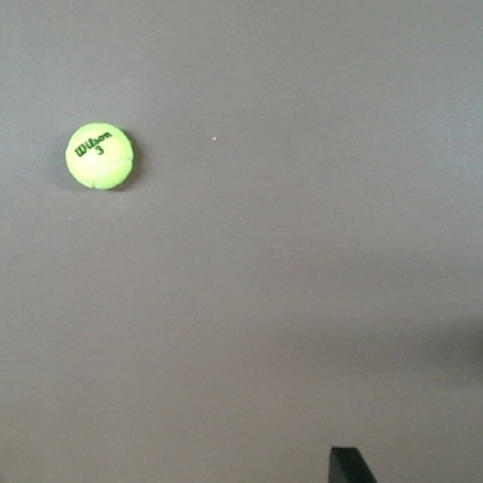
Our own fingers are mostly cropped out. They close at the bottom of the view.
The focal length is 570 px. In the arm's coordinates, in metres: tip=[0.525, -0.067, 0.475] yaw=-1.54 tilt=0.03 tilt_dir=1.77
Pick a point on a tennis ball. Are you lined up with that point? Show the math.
Tennis ball: pixel (98, 155)
Going straight down, the gripper lands at: (203, 279)
Error right in the picture ≈ -0.100 m
Error up in the picture ≈ 0.135 m
Picture right, in the arm's axes = (cos(yaw), sin(yaw)) = (cos(-1.54), sin(-1.54)) = (0.031, -1.000)
Picture up, in the arm's axes = (-sin(yaw), cos(yaw)) = (1.000, 0.031)
Move = error right × picture right + error up × picture up = -0.100 × (0.031, -1.000) + 0.135 × (1.000, 0.031) = (0.132, 0.104) m
Goal = tip + move = (0.525, -0.067) + (0.132, 0.104) = (0.657, 0.037) m
Length of the move = √(0.132² + 0.104²) = 0.168 m
Lined up (within 0.02 m)? 0.168 ≥ 0.02, so no
